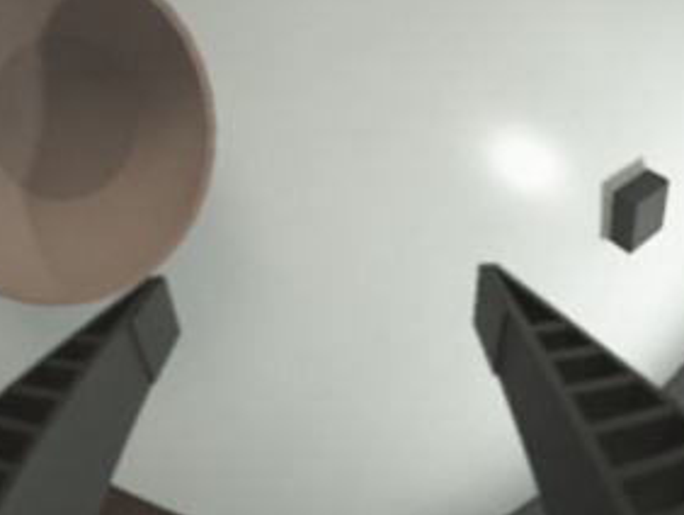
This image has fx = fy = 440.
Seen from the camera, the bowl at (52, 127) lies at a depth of 15 cm.
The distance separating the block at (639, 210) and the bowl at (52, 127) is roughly 38 cm.
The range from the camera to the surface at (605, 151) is 27 cm.
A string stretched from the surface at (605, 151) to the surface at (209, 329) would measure 29 cm.
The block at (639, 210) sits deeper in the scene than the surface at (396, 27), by 10 cm.
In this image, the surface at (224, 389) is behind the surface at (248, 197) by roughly 6 cm.
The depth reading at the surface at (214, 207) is 20 cm.
